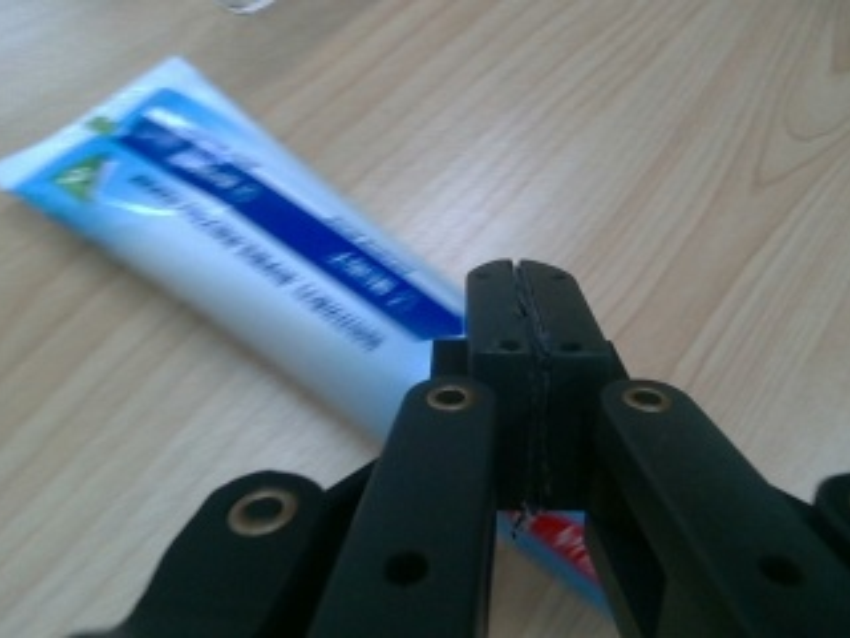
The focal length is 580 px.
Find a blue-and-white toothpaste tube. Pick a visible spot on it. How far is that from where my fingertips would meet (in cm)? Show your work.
Where the fingertips would meet: pixel (503, 294), depth ≈ 10.8 cm
Blue-and-white toothpaste tube: pixel (248, 267), depth ≈ 12.4 cm
Ahead = object depth − fingertip depth = 12.4 − 10.8 = 1.6 cm
Right of the fingertips ≈ -5.4 cm
Down from the fingertips ≈ -0.7 cm
Straight-line distance = √(ahead² + right² + down²) = √(1.6² + (-5.4)² + (-0.7)²) = 5.7 cm
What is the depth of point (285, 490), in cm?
6.3
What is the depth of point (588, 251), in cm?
16.9
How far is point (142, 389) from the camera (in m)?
0.139
